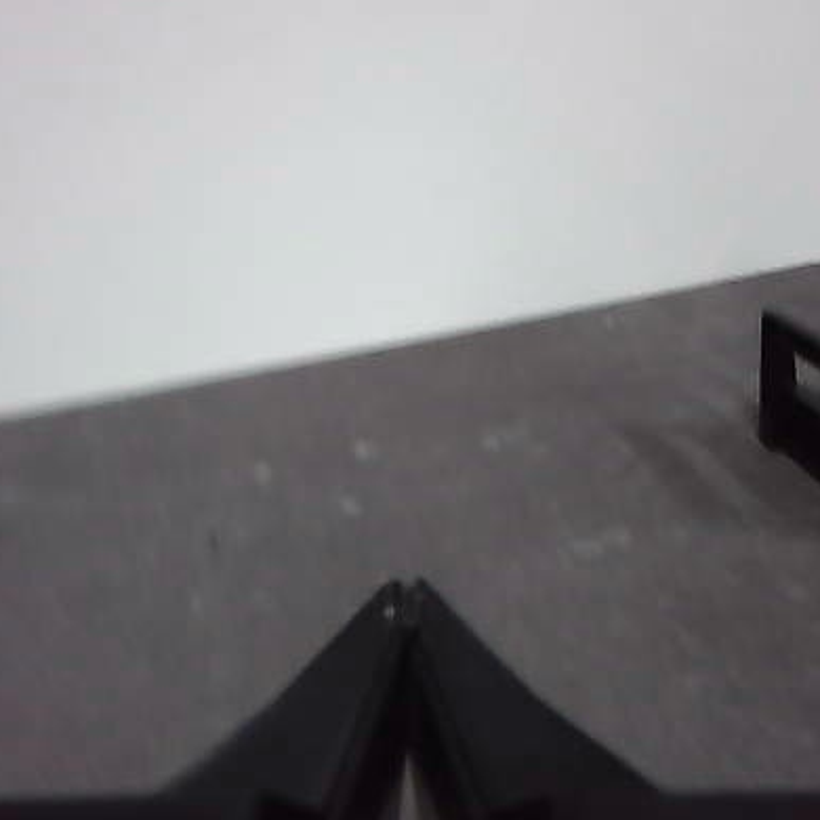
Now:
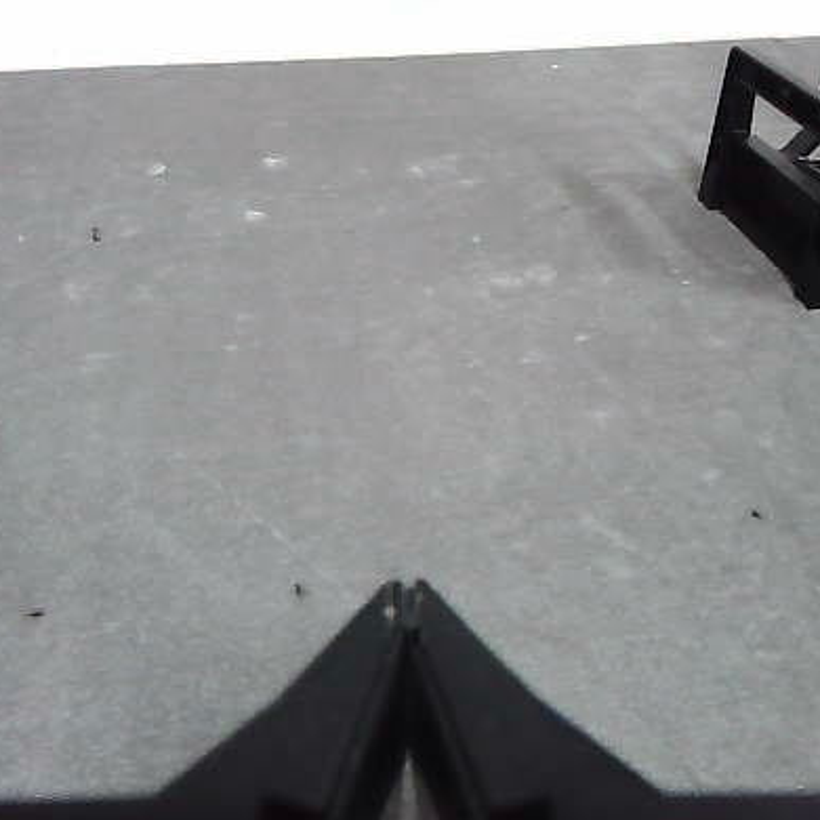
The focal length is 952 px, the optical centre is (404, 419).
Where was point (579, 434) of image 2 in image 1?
[672, 706]
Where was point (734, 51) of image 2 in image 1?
[766, 313]
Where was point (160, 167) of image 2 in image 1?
[266, 469]
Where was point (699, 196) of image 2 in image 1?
[759, 438]
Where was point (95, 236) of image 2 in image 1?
[212, 544]
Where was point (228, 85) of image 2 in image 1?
[317, 380]
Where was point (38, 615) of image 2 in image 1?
out of view
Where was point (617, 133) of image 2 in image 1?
[674, 382]
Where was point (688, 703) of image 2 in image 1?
out of view
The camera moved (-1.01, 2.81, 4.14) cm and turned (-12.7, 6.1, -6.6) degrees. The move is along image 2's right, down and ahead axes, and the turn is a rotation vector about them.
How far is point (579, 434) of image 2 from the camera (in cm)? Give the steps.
Same point in image 1: (672, 706)
Lens distortion: small
Corrected for the turn = (672, 706) rotated by (12.7, -6.1, 6.6) degrees = (536, 504)
Shift in y = 504 - 434 = 70 px
Pixels from centre = 504 - 419 = 85 px
Depth = (focal length × move down - pixels from centre × move ahead) / shift = (952 × 2.81 - 85 × 4.14) / 70 = (2675.12 - 351.9) / 70 = 2323.22 / 70 = 33.2 cm
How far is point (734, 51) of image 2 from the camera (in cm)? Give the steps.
Same point in image 1: (766, 313)
Lens distortion: small
Corrected for the turn = (766, 313) rotated by (12.7, -6.1, 6.6) degrees = (689, 136)
Shift in y = 136 - 51 = 85 px
Pixels from centre = 136 - 419 = -283 px
Depth = (focal length × move down - pixels from centre × move ahead) / shift = (952 × 2.81 - (-283) × 4.14) / 85 = (2675.12 - (-1171.62)) / 85 = 3846.74 / 85 = 45.3 cm
